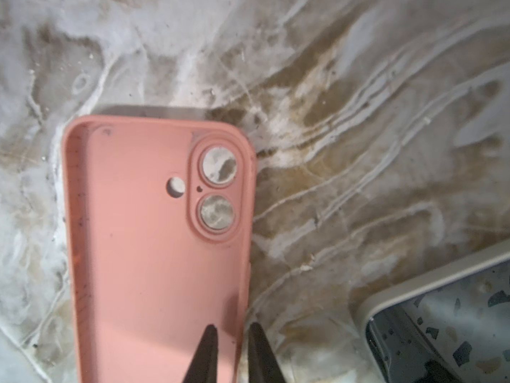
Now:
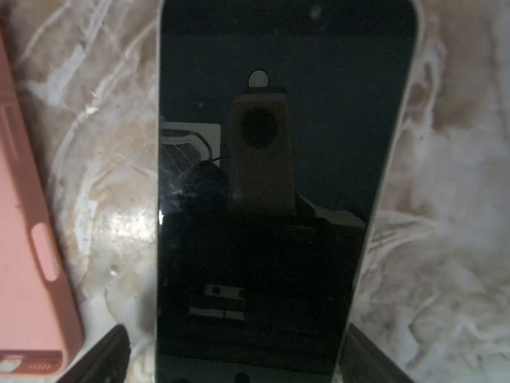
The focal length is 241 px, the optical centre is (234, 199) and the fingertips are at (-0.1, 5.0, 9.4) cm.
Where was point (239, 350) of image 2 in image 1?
out of view
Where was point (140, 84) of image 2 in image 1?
[357, 258]
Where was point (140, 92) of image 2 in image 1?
[355, 264]
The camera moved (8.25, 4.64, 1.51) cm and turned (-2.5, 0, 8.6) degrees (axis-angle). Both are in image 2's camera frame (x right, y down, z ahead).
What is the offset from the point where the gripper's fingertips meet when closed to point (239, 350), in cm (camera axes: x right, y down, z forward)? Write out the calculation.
Same point in image 1: out of view, so can't triangulate
Depth ≈ 8.9 cm
Right of the camera ≈ 0.2 cm
Down from the camera ≈ 5.2 cm
Offset = (right, down, depth) - fingertips = (0.2, 5.2, 8.9) - (-0.1, 5.0, 9.4) = (0.3, 0.2, -0.5) cm
Between the fingers? yes
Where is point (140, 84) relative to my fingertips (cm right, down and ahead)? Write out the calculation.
Same point in image 1: (357, 258)
Lens distortion: small
Without the rotation = (357, 258) rotated by (2.5, 0, -8.6) degrees = (363, 228)
Parallax in x = 363 - 140 = 223 px
Pixels from centre = 363 - 234 = 129 px
Depth = (focal length * move right - pixels from centre * move ahead) / parallax = (241 * 8.25 - 129 * 1.51) / 223 = (1988.25 - 194.79) / 223 = 1793.46 / 223 = 8.0 cm
Right of the camera ≈ -3.2 cm
Down from the camera ≈ -3.6 cm
Offset = (right, down, depth) - fingertips = (-3.2, -3.6, 8.0) - (-0.1, 5.0, 9.4) = (-3.1, -8.6, -1.4) cm
Between the fingers? no
